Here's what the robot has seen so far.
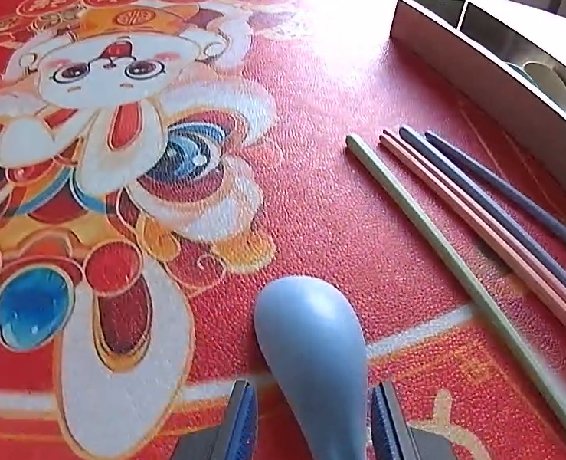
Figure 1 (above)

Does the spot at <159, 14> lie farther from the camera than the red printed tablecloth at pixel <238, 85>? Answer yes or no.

Yes

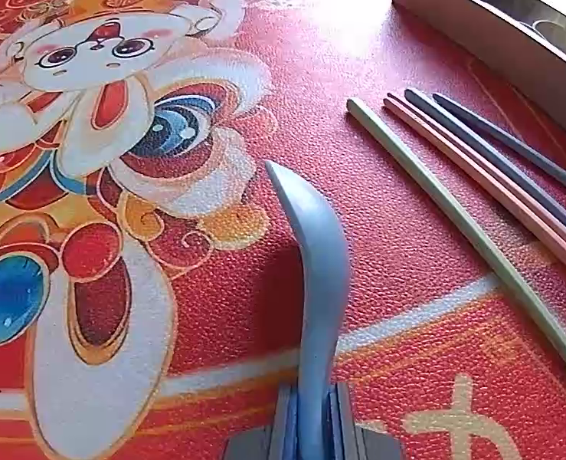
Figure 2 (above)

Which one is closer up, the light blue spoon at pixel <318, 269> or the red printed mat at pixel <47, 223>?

The light blue spoon

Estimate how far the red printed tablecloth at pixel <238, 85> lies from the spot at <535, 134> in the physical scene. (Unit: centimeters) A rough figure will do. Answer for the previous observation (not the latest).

19cm

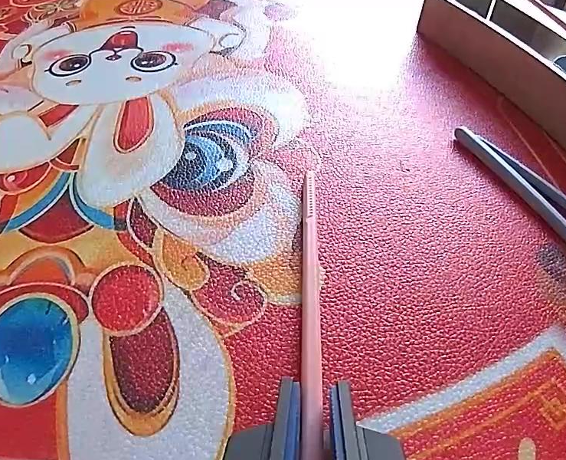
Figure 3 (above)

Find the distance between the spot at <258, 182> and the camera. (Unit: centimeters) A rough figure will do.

19cm

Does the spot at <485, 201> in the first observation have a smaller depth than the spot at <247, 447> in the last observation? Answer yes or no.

No

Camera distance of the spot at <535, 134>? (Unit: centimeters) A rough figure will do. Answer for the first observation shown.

27cm

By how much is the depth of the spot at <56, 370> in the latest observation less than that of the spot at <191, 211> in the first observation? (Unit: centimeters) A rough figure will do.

8cm

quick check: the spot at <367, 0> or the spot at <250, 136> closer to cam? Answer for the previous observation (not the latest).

The spot at <250, 136>

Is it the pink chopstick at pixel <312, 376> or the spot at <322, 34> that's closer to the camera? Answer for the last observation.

The pink chopstick at pixel <312, 376>

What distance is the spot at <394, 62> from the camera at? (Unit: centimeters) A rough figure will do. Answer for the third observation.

30cm

